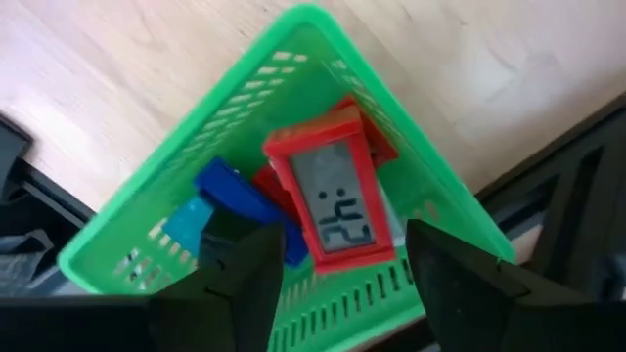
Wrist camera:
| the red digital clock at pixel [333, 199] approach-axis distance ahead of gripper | 2.3 centimetres |
